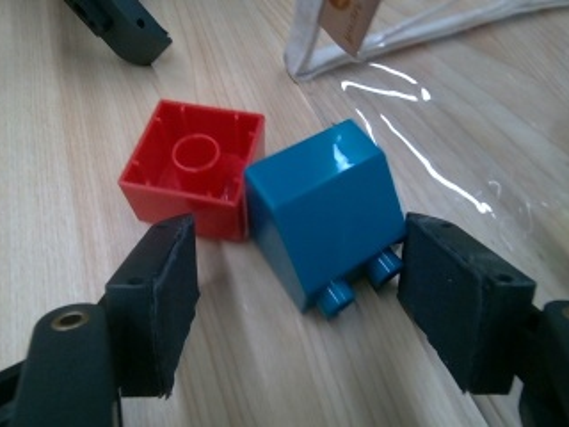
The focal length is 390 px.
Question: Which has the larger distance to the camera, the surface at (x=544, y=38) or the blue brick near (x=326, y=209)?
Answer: The surface at (x=544, y=38) sits farther back.

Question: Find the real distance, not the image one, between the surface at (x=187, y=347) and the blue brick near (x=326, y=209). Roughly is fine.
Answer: roughly 5 centimetres

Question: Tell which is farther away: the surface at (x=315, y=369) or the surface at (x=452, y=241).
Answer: The surface at (x=315, y=369) is deeper.

